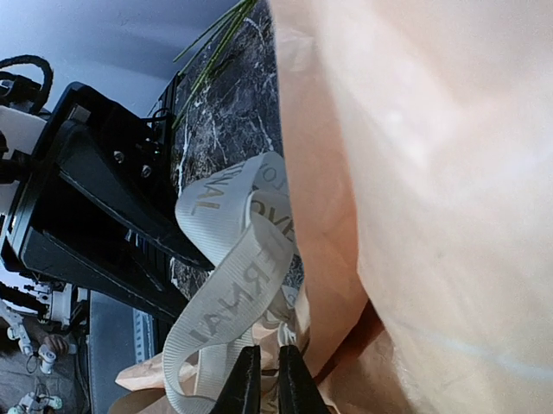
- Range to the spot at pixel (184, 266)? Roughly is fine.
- 31 cm.
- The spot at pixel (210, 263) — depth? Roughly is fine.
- 11 cm.
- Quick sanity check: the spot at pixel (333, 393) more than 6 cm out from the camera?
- Yes.
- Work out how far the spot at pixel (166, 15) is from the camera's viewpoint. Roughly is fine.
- 41 cm.
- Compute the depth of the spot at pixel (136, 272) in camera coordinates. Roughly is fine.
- 11 cm.
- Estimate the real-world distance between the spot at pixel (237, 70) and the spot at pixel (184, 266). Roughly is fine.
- 24 cm.
